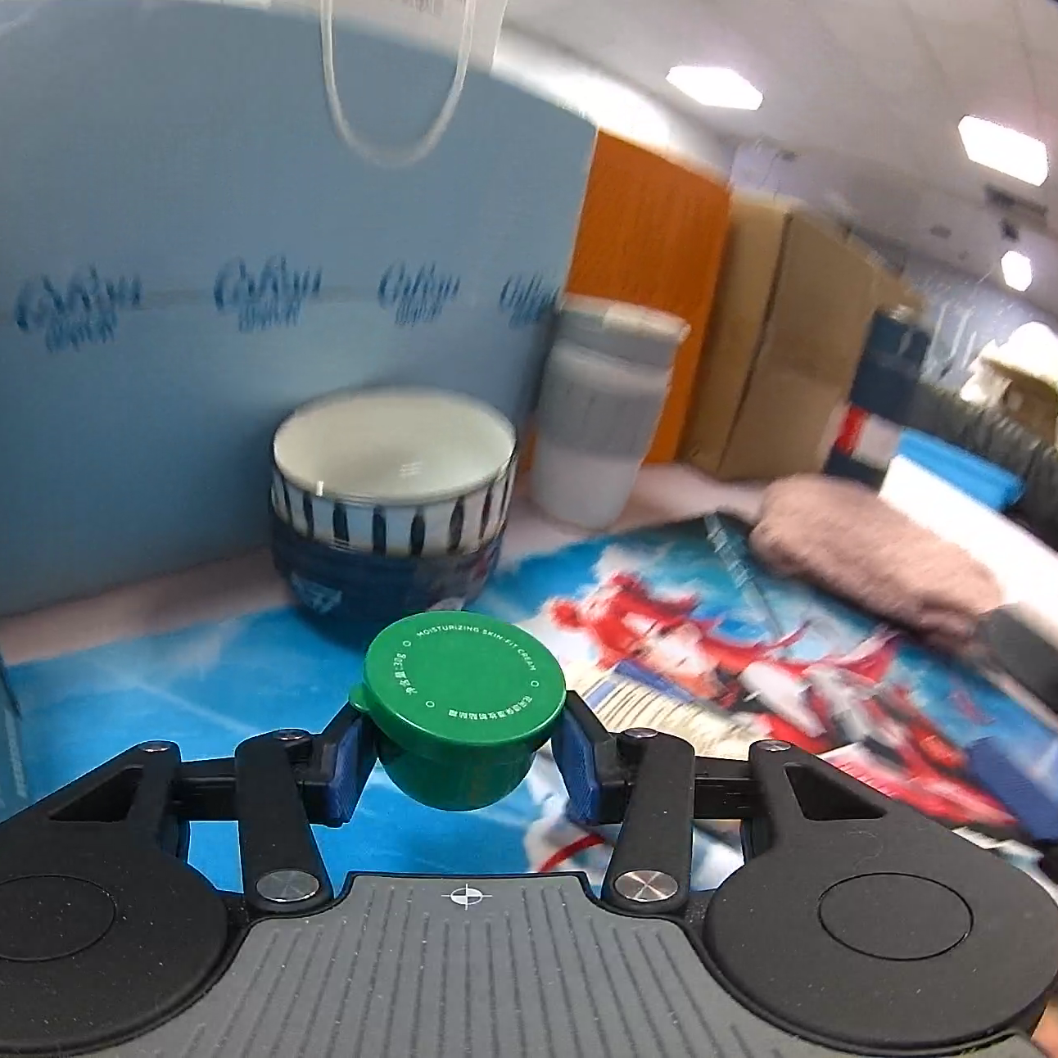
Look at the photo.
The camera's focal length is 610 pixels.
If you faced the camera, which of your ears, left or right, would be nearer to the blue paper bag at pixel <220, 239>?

right

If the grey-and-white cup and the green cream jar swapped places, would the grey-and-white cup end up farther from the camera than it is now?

no

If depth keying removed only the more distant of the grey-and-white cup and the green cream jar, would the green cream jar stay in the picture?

yes

